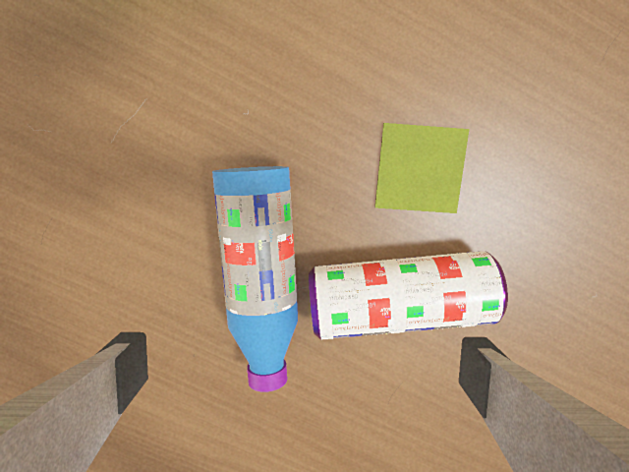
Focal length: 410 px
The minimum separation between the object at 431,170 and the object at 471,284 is 3.1 cm.
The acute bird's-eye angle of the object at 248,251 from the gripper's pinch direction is 86 deg.
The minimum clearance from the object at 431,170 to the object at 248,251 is 6.5 cm.
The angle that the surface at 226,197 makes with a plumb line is 56 deg.
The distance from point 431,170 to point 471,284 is 8.9 cm.
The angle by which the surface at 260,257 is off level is 12 deg.
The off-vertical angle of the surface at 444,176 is 90 deg.
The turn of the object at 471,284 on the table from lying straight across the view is 5 deg.
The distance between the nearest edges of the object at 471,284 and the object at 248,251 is 1.0 cm.
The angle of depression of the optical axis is 77 deg.
